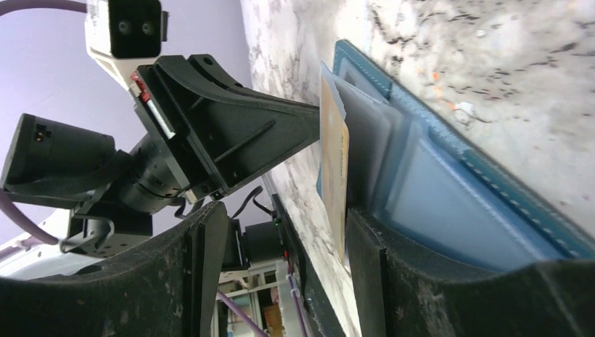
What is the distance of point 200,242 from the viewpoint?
0.11 metres

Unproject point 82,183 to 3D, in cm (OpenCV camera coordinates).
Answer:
(-15.8, 1.1, 22.8)

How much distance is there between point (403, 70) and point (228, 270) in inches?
15.79

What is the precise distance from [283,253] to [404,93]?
40.9 cm

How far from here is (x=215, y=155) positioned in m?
0.21

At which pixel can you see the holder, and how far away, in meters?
(457, 202), 0.090 meters

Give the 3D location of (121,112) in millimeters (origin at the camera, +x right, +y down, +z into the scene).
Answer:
(-364, -115, 644)

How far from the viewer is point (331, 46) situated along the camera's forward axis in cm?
18.0

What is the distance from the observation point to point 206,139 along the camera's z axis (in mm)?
208

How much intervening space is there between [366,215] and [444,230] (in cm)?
2.9

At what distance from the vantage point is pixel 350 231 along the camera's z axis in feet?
0.42

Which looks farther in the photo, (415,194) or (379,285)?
(415,194)

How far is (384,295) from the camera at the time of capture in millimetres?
79

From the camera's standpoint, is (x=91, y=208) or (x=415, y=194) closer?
(x=415, y=194)

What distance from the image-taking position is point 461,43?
0.281ft

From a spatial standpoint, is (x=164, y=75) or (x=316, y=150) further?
(x=316, y=150)

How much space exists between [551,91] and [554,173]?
1.8cm

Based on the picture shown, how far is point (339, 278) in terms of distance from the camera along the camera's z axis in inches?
10.10
